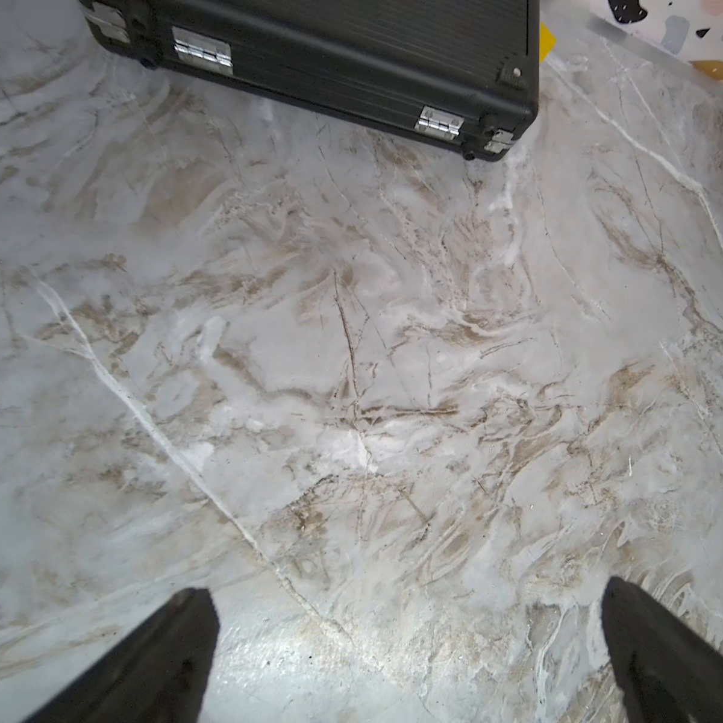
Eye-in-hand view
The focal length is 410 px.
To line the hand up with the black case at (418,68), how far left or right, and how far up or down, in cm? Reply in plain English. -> Move the gripper 0.5 centimetres to the right and 13.6 centimetres up.
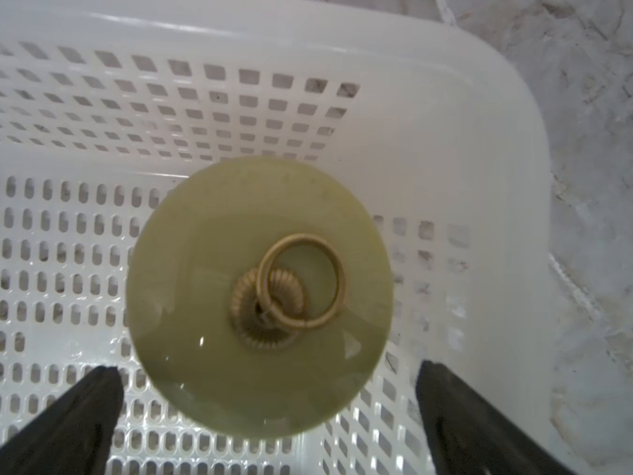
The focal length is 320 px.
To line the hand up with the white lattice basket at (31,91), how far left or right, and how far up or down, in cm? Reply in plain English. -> Move the gripper 8.7 centimetres to the left and 7.0 centimetres up.
